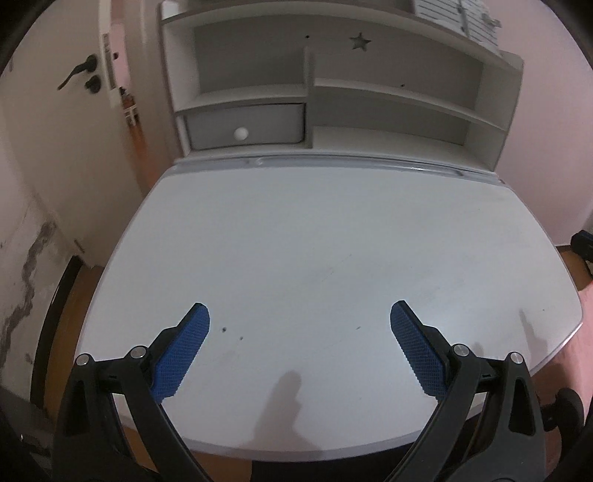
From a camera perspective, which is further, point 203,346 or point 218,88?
point 218,88

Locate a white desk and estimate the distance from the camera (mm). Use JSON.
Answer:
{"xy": [315, 241], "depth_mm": 233}

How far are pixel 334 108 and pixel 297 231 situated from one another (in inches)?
14.23

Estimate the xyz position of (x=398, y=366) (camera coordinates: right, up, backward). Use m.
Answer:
(0.078, -0.097, -0.144)

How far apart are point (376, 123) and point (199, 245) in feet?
1.542

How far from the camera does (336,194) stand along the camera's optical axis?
0.949ft

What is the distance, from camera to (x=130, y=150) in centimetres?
47.1

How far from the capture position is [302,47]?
34.0 centimetres

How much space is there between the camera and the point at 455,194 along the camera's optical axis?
0.990 ft

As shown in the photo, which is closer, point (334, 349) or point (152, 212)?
point (334, 349)

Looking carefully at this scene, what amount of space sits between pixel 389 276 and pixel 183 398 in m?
0.208

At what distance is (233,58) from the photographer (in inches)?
13.78

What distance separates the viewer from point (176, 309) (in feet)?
0.586

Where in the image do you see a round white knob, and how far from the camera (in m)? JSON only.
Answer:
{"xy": [241, 132], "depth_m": 0.366}

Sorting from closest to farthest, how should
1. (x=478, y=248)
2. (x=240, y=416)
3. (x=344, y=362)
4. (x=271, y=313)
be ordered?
(x=240, y=416)
(x=344, y=362)
(x=271, y=313)
(x=478, y=248)

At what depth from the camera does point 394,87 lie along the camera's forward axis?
377mm

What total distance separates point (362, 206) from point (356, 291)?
0.122 metres

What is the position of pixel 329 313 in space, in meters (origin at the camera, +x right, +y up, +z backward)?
(0.026, -0.059, -0.179)

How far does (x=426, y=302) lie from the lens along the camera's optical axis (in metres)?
0.181

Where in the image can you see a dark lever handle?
[75,72]
